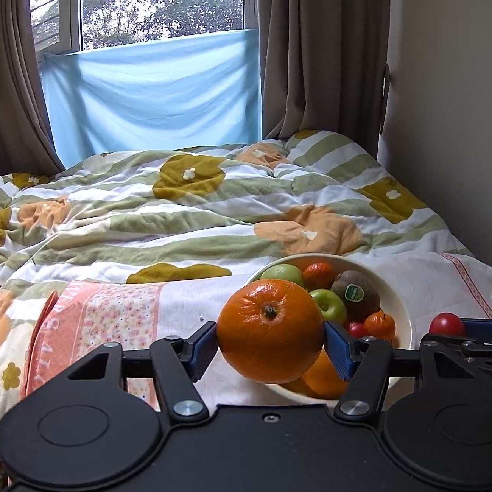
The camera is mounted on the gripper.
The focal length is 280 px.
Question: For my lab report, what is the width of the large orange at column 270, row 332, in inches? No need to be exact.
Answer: I'd estimate 2 inches.

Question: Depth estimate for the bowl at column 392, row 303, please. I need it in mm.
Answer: I'd estimate 314 millimetres.

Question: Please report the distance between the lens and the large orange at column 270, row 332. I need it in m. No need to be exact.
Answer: The camera is 0.12 metres from the large orange at column 270, row 332.

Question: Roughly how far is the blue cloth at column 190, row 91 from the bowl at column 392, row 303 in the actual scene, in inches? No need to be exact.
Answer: About 54 inches, straight-line.

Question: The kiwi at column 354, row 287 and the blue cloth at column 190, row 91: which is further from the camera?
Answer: My answer is the blue cloth.

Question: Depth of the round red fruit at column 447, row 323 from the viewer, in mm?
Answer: Maybe 179 millimetres.

